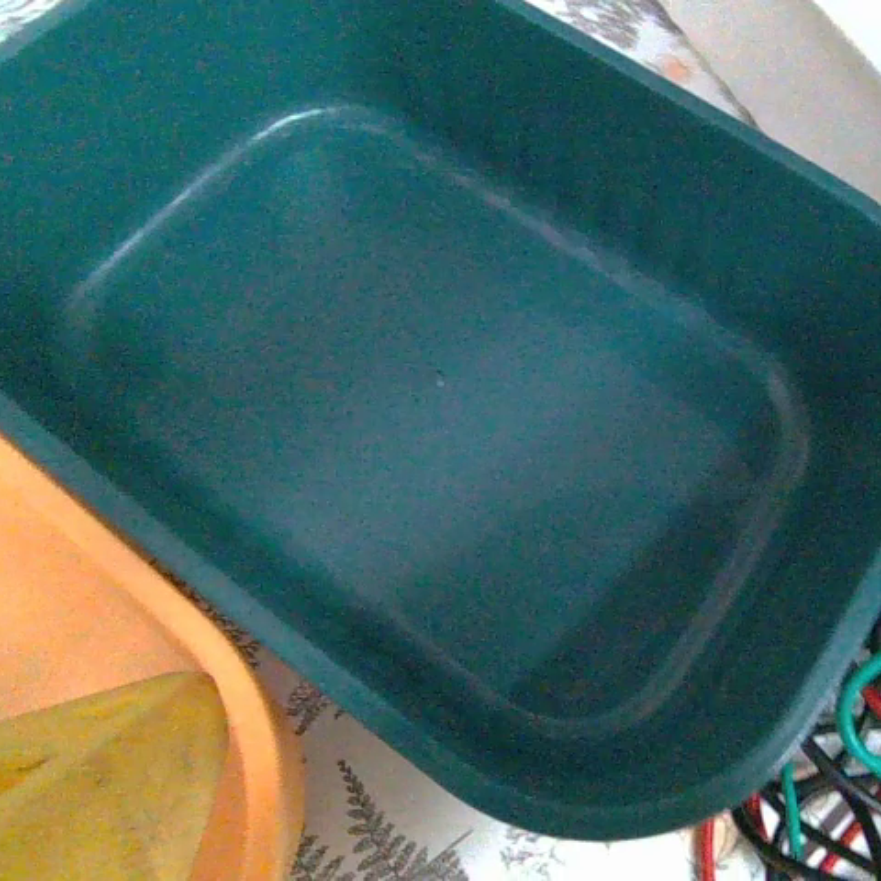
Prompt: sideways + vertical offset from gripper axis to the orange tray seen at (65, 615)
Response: 12.9 cm to the left; 5.1 cm down

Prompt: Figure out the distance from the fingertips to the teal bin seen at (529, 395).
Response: About 13.5 cm

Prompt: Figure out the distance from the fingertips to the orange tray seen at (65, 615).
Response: About 15.9 cm

